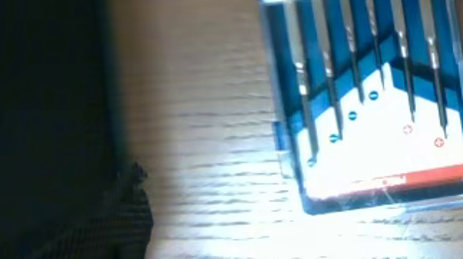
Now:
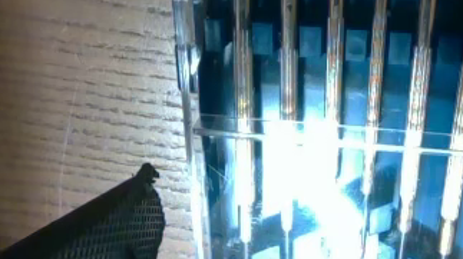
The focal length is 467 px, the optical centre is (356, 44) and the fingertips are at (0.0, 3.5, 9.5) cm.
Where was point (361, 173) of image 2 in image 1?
[367, 20]
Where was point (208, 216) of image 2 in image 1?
[276, 77]
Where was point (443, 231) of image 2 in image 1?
[430, 49]
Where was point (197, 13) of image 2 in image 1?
out of view
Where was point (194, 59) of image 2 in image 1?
out of view
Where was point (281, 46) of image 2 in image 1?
out of view
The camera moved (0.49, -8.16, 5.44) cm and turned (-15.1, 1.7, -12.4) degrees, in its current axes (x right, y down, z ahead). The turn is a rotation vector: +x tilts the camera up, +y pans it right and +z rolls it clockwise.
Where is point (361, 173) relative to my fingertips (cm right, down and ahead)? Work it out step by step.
Match in image 1: (367, 20)
Lens distortion: small
Corrected for the turn = (367, 20) rotated by (15.1, -1.7, 12.4) degrees = (372, -105)
Disparity in y = -105 − 173 = -278 px
Pixels from centre = -105 − 44 = -149 px
Depth = (focal length × move down − pixels from centre × move ahead) ÷ disparity = (467 × (-8.16) − (-149) × 5.44) ÷ (-278) = (-3810.72 − (-810.56)) ÷ (-278) = -3000.16 ÷ (-278) = 10.8 cm
Right of the camera = (x − centre x) × depth ÷ focal length = (361 − 356) × 10.8 ÷ 467 = 0.1 cm
Down from the camera = (y − centre y) × depth ÷ focal length = (173 − 44) × 10.8 ÷ 467 = 3.0 cm
From the fingertips = (right, down, depth) − fingertips = (0.1, 3.0, 10.8) − (0.0, 3.5, 9.5) = (0.1, -0.5, 1.3) cm
Between the fingers? maybe
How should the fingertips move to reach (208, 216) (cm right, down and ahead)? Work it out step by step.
Match in image 1: (276, 77)
Lens distortion: small
Corrected for the turn = (276, 77) rotated by (15.1, -1.7, 12.4) degrees = (268, -67)
Disparity in y = -67 − 216 = -283 px
Pixels from centre = -67 − 44 = -111 px
Depth = (focal length × move down − pixels from centre × move ahead) ÷ disparity = (467 × (-8.16) − (-111) × 5.44) ÷ (-283) = (-3810.72 − (-603.84)) ÷ (-283) = -3206.88 ÷ (-283) = 11.3 cm
Right of the camera = (x − centre x) × depth ÷ focal length = (208 − 356) × 11.3 ÷ 467 = -3.6 cm
Down from the camera = (y − centre y) × depth ÷ focal length = (216 − 44) × 11.3 ÷ 467 = 4.2 cm
From the fingertips = (right, down, depth) − fingertips = (-3.6, 4.2, 11.3) − (0.0, 3.5, 9.5) = (-3.6, 0.7, 1.8) cm
Between the fingers? maybe
